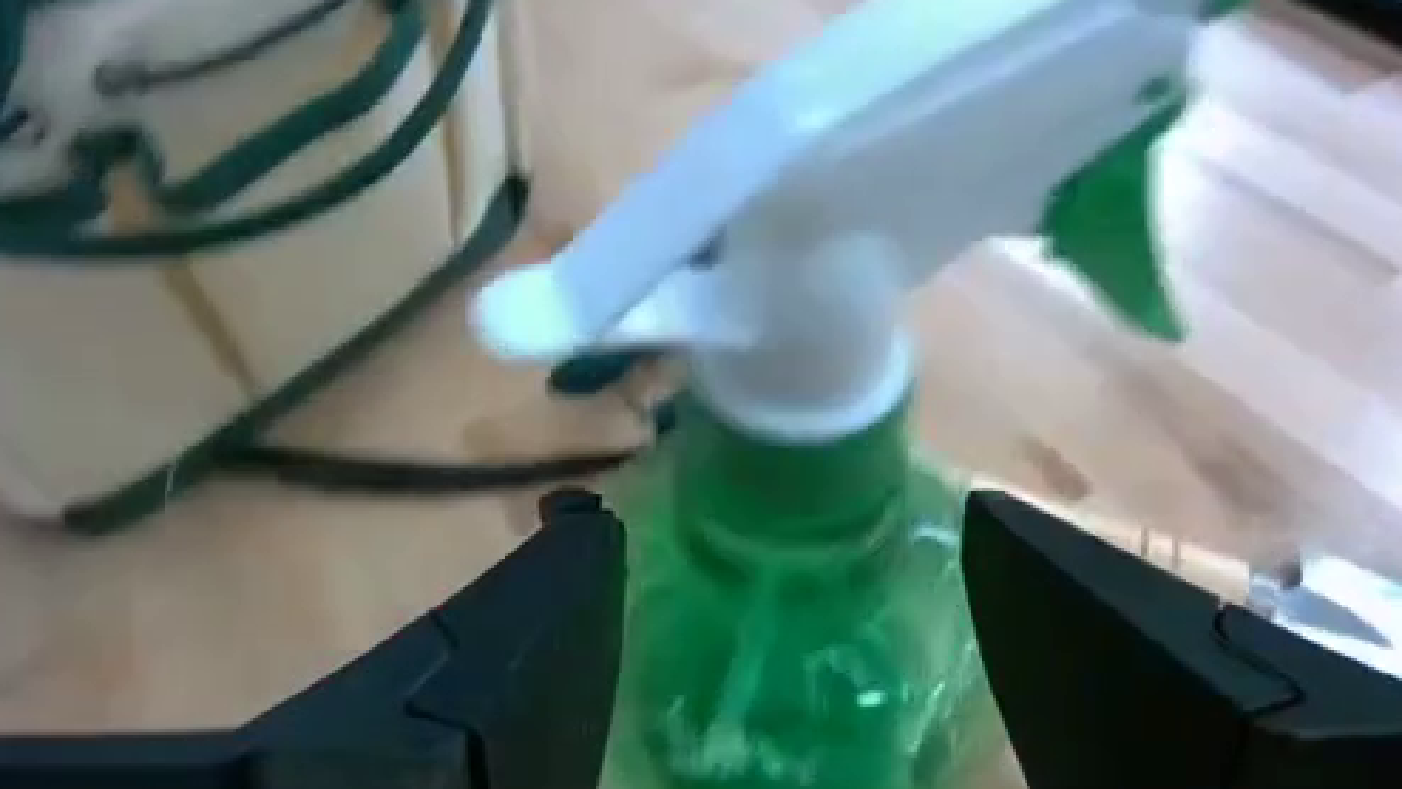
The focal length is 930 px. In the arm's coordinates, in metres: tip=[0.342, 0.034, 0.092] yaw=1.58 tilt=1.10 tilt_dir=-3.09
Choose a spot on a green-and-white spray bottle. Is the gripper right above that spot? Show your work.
Green-and-white spray bottle: pixel (963, 120)
Spot straight below the gripper: (818, 754)
Error right in the image ~ 0.016 m
Error up in the image ~ 0.019 m
Image right, in the arm's axes = (cos(yaw), sin(yaw)) = (cos(1.58), sin(1.58)) = (-0.009, 1.000)
Image up, in the arm's axes = (-sin(yaw), cos(yaw)) = (-1.000, -0.009)
Move = error right * image right + error up * image up = 0.016 * (-0.009, 1.000) + 0.019 * (-1.000, -0.009) = (-0.019, 0.016) m
Goal = tip + move = (0.342, 0.034) + (-0.019, 0.016) = (0.323, 0.050) m
Distance to move = sqrt((-0.019)**2 + 0.016**2) = 0.025 m
Lined up (within 0.02 m)? 0.025 >= 0.02, so no
